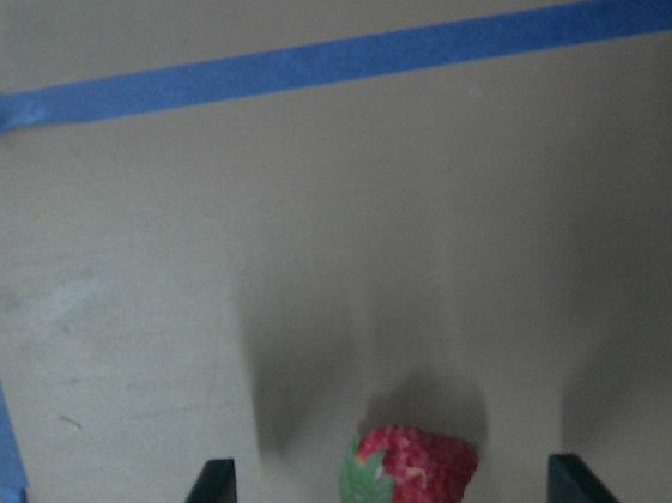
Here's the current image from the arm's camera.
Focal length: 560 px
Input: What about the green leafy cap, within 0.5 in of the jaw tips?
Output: no
